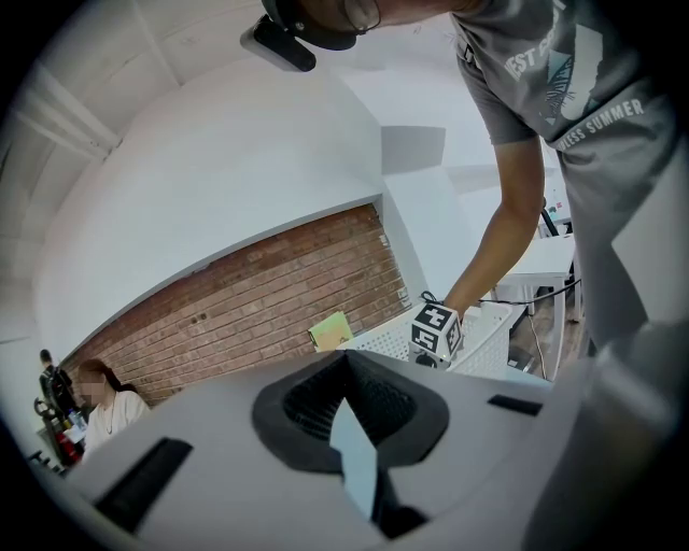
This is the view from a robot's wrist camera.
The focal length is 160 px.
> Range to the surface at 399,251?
Maybe 77.4 cm.
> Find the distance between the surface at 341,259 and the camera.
Roughly 78.5 cm.
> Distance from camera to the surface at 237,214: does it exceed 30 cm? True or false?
true
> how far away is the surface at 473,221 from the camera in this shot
Close to 90.5 cm.
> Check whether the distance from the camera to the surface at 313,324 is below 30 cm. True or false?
false
